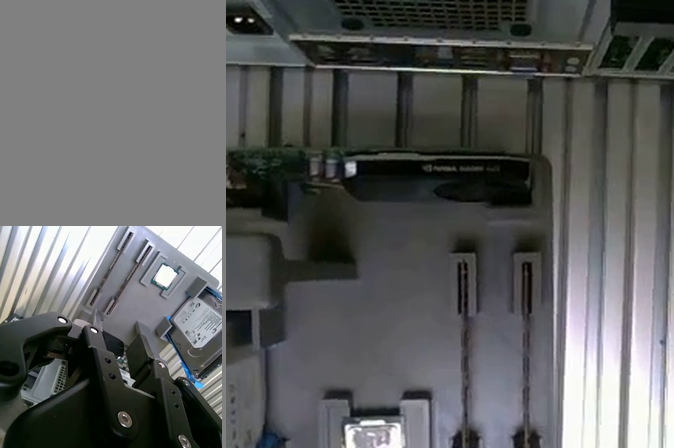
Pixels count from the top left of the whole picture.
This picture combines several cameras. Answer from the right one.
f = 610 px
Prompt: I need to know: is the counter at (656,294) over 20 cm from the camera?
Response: Yes

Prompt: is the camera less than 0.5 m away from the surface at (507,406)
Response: Yes

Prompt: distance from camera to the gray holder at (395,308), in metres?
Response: It's 0.360 m away.

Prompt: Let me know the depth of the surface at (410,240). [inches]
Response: It's 14.3 in away.

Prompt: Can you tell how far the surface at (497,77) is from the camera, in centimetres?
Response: Somewhere near 37.0 cm.

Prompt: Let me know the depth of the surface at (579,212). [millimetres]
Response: Close to 361 mm.

